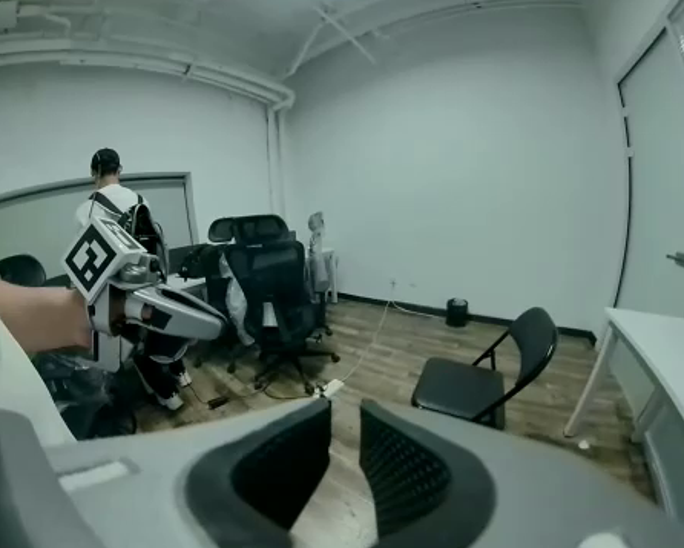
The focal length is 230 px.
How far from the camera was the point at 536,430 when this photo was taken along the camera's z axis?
3.031ft

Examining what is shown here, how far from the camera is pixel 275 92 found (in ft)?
8.120

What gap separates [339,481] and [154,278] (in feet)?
3.790

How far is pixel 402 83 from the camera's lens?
2.095 m

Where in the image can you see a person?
(111,207)

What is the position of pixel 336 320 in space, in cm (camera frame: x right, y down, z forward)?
(-6.1, 52.5, 259.1)

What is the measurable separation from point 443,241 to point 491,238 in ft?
1.576

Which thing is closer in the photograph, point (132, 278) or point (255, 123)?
point (132, 278)

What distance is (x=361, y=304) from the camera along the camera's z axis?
9.850 feet

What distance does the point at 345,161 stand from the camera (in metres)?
2.709

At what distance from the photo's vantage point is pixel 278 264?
1267 mm

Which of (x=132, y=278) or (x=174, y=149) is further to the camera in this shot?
(x=174, y=149)

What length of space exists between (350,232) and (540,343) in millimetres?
2486

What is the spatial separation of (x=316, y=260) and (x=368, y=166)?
1388 mm

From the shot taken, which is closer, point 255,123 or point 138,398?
point 138,398

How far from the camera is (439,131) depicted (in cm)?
205.0

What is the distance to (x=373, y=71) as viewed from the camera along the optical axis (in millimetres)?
2216

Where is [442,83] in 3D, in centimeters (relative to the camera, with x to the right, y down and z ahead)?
(101.5, -194.7, 188.4)
